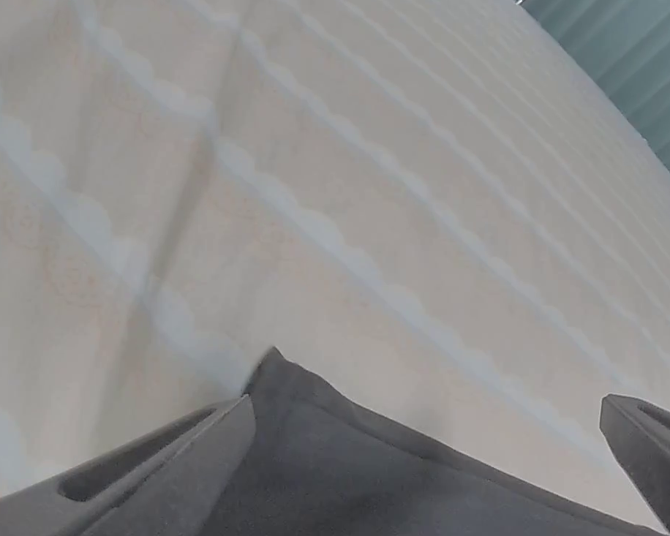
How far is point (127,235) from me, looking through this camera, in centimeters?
14.9 cm.
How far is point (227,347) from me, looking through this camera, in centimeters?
15.0 cm.
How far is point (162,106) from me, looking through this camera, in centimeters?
18.2 cm.
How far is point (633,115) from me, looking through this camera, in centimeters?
102.7 cm.
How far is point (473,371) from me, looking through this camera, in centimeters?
19.6 cm.
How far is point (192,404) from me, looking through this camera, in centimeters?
13.6 cm.
